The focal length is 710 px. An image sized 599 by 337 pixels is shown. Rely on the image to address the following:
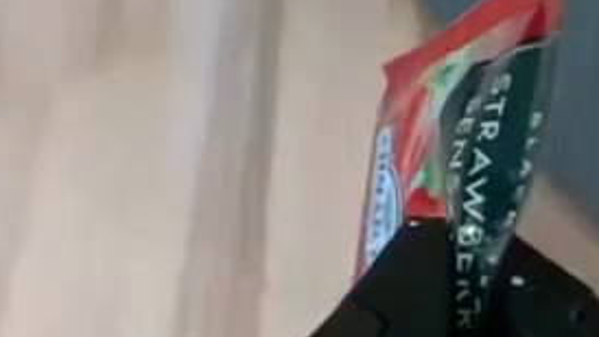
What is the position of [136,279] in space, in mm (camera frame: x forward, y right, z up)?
(201, -43, -29)

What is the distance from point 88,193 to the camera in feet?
0.735

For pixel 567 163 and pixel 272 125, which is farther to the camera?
pixel 272 125

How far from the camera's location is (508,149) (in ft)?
0.296

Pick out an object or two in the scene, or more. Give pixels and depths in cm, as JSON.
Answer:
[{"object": "red tea sachet", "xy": [468, 110], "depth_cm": 9.8}]

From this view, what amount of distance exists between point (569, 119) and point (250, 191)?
84 mm

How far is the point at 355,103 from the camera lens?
0.599 feet

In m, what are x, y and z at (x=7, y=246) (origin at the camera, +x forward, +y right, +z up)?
(0.235, -0.089, -0.023)

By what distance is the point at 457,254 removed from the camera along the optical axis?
90 millimetres

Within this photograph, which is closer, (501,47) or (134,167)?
(501,47)

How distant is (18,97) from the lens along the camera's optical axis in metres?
0.262

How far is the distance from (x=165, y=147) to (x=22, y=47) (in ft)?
0.311

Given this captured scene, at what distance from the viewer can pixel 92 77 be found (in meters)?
0.244

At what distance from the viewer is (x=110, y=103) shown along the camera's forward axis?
9.23 inches

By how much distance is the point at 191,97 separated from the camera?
21.6 centimetres

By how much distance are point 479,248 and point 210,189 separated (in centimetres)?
11.9

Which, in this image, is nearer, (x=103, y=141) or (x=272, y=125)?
(x=272, y=125)
